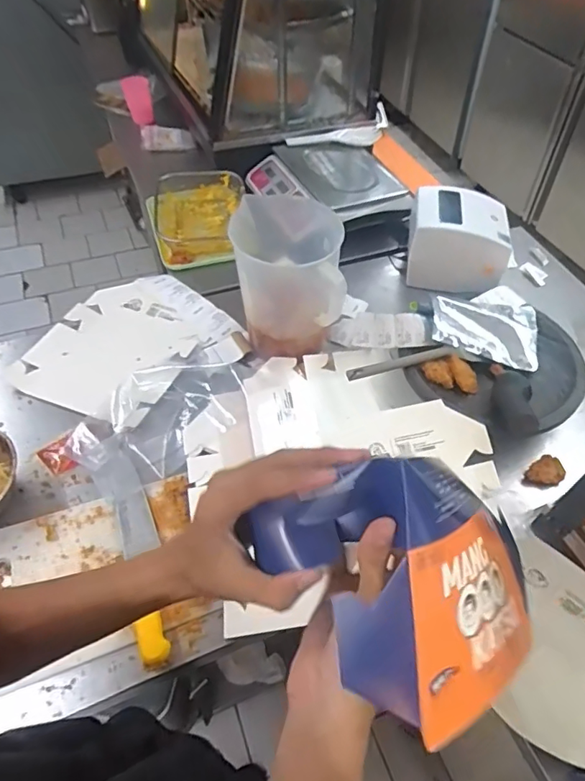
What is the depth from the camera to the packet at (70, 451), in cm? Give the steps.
Opposite edges: (49, 471), (111, 429)
Actual span across the line of sight ≈ 12.5 cm
Apparent span = sqrt((111 - 49)^2 + (471 - 429)^2) = 75 px
Focal length ≈ 510 px
Depth = focal length * actual span / apparent span = 510 * 12.5 / 75 = 85.0 cm
